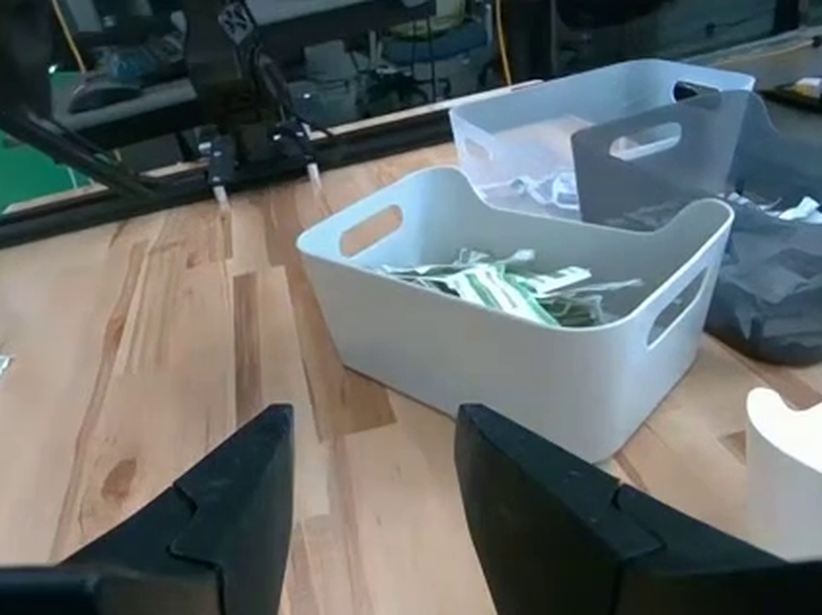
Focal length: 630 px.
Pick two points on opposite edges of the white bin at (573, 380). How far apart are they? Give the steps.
Real size ≈ 19.9 cm
Edges: (314, 288), (698, 336)
Size in pixels = √((698 - 314)² + (336 - 288)²) = 387 px
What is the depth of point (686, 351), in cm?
31.5
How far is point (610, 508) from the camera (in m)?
0.07
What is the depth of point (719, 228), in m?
0.29
